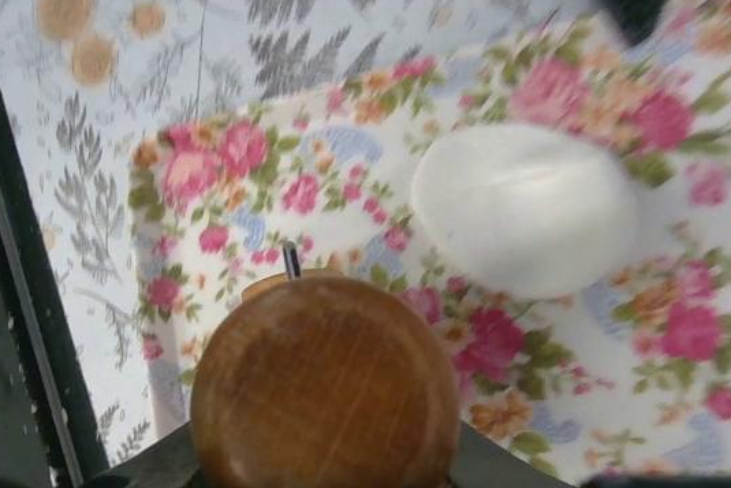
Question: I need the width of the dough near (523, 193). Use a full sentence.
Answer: The width across the dough near (523, 193) works out to 9.9 cm.

